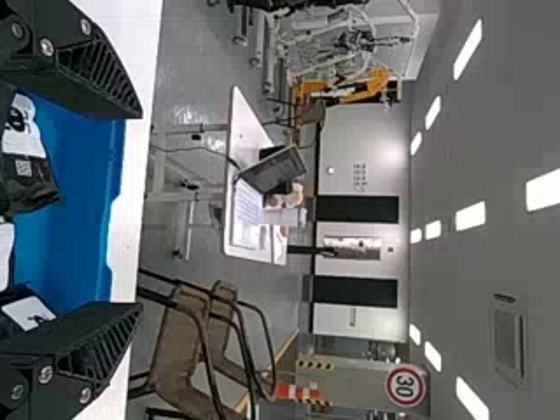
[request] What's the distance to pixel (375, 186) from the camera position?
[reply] 9.12 meters
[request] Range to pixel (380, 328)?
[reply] 9.69 meters
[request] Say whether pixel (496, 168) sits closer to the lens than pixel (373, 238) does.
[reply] yes
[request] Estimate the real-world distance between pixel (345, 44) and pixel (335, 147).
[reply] 4.96 meters
